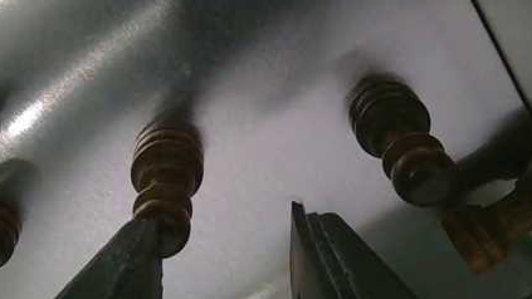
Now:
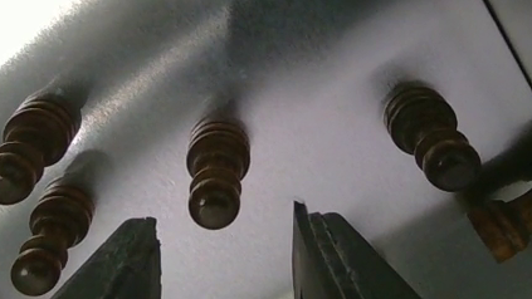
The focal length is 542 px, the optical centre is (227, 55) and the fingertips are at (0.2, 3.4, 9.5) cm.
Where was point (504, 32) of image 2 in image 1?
[484, 17]
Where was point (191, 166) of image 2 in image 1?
[136, 181]
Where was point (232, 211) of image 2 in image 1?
[181, 240]
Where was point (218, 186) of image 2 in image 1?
[165, 208]
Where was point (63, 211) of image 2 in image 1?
out of view
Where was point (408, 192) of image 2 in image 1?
[375, 197]
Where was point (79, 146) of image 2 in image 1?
out of view
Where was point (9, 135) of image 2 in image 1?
out of view
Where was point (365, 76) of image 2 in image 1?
[327, 68]
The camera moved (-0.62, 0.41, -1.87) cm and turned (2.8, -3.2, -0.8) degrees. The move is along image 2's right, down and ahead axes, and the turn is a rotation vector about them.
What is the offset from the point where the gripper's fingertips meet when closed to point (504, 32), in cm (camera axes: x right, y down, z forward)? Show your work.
Same point in image 1: (484, 17)
Lens distortion: small
Corrected for the turn = (484, 17) rotated by (-2.8, 3.2, 0.8) degrees = (522, 47)
Shift in x = 522 − 504 = 18 px
Pixels from centre = 522 − 227 = 295 px
Depth = (focal length × move right − pixels from centre × move ahead) / shift = (542 × (-0.62) − 295 × (-1.87)) / 18 = (-336.04 − (-551.65)) / 18 = 215.61 / 18 = 12.0 cm
Right of the camera = (x − centre x) × depth / focal length = (504 − 227) × 12.0 / 542 = 6.1 cm
Down from the camera = (y − centre y) × depth / focal length = (32 − 55) × 12.0 / 542 = -0.5 cm
Offset = (right, down, depth) − fingertips = (6.1, -0.5, 12.0) − (0.2, 3.4, 9.5) = (5.9, -3.9, 2.5) cm
Between the fingers? no
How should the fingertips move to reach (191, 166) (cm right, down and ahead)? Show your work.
Same point in image 1: (136, 181)
Lens distortion: small
Corrected for the turn = (136, 181) rotated by (-2.8, 3.2, 0.8) degrees = (164, 207)
Shift in y = 207 − 166 = 41 px
Pixels from centre = 207 − 55 = 152 px
Depth = (focal length × move down − pixels from centre × move ahead) / shift = (542 × 0.41 − 152 × (-1.87)) / 41 = (222.22 − (-284.24)) / 41 = 506.46 / 41 = 12.4 cm
Right of the camera = (x − centre x) × depth / focal length = (191 − 227) × 12.4 / 542 = -0.8 cm
Down from the camera = (y − centre y) × depth / focal length = (166 − 55) × 12.4 / 542 = 2.5 cm
Offset = (right, down, depth) − fingertips = (-0.8, 2.5, 12.4) − (0.2, 3.4, 9.5) = (-1.0, -0.9, 2.9) cm
Between the fingers? no
